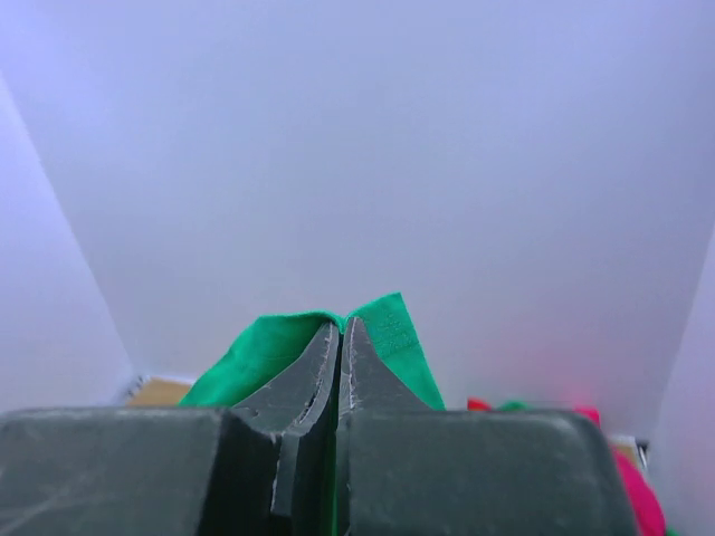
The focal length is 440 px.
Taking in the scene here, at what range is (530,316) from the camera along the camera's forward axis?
778 millimetres

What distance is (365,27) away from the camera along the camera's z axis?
25.02 inches

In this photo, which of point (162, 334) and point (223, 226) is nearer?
point (223, 226)

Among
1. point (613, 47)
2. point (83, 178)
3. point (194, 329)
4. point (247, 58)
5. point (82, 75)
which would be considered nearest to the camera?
point (613, 47)

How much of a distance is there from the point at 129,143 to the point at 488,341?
2.557 feet

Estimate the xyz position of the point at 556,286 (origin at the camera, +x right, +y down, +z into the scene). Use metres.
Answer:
(0.331, 0.026, 0.739)

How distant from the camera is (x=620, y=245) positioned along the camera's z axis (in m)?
0.68

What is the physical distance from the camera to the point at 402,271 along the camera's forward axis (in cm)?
80.7

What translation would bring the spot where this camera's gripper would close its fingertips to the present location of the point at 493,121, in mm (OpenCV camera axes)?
(202, -241, 500)

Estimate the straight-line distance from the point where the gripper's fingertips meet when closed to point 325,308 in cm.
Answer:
74.9

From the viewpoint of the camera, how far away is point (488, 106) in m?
0.64

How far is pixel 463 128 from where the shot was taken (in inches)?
26.23

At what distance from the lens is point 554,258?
72.0 cm

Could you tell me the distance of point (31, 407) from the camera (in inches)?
35.52

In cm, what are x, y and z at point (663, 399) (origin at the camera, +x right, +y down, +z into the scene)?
(53.9, 22.8, 77.6)

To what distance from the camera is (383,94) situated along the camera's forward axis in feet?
2.21

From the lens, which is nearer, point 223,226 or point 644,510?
point 644,510

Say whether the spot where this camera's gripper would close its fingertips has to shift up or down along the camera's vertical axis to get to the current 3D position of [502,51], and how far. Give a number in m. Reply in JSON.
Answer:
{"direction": "up", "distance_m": 0.323}

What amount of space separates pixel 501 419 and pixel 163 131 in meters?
0.90

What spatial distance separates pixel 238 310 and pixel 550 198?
65.6cm

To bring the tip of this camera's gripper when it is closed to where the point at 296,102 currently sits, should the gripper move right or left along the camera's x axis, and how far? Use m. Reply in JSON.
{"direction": "left", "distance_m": 0.097}

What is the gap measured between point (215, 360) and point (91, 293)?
1.089 ft

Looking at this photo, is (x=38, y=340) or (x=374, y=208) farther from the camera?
(x=38, y=340)

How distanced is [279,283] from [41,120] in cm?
57.5

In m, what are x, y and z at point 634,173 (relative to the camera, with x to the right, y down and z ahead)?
(0.397, -0.141, 0.632)

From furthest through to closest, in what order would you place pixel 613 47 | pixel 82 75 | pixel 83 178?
pixel 83 178, pixel 82 75, pixel 613 47

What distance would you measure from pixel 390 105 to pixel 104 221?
67.6cm
